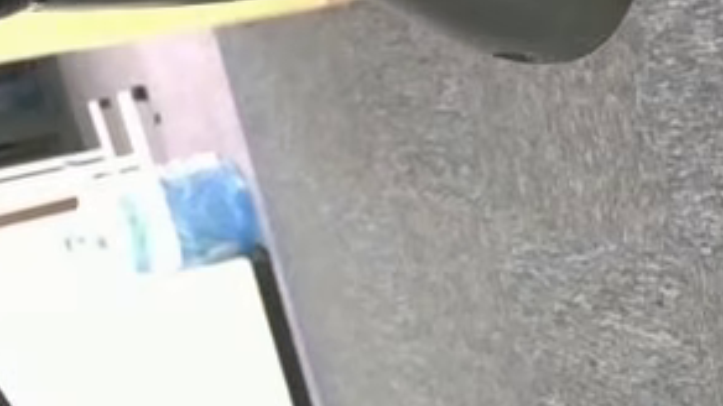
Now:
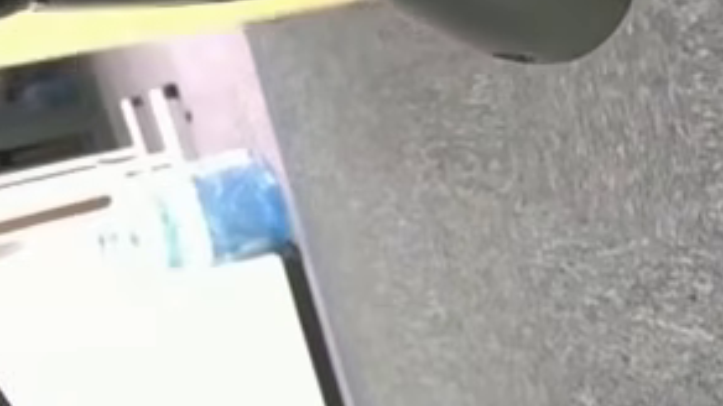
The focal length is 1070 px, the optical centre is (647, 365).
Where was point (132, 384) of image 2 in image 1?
[98, 388]
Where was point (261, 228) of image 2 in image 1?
[230, 232]
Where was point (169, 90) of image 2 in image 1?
[138, 92]
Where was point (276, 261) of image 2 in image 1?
[245, 264]
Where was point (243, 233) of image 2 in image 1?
[212, 237]
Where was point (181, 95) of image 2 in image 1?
[150, 97]
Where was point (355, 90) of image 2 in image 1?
[325, 94]
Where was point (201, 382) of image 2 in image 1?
[168, 386]
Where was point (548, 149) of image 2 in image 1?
[517, 155]
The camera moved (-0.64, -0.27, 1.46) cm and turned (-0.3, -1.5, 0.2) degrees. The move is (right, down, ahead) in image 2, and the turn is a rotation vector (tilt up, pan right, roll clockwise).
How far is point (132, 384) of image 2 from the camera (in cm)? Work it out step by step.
Same point in image 1: (98, 388)
Lens distortion: small
Without the rotation = (98, 388) rotated by (0.3, 1.5, -0.2) degrees = (133, 384)
Parallax in x = 133 - 132 = 1 px, too small to triangulate
Depth by eye ≈ 329.7 cm
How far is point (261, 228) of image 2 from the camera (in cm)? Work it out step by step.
Same point in image 1: (230, 232)
Lens distortion: small
Without the rotation = (230, 232) rotated by (0.3, 1.5, -0.2) degrees = (261, 229)
Parallax in y = 229 - 228 = 1 px, too small to triangulate
Depth by eye ≈ 340.8 cm
